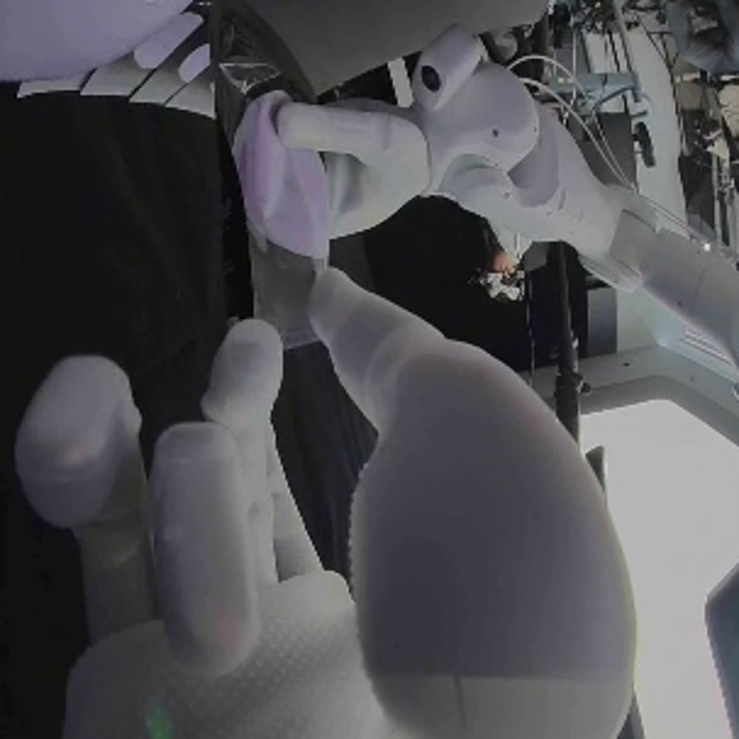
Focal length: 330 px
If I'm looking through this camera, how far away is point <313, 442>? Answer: 4.7 ft
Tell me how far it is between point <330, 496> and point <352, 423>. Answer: 1.6 ft
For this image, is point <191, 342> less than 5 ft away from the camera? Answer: Yes
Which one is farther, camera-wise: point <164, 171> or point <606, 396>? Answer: Point <606, 396>
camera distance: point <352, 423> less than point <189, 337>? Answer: No
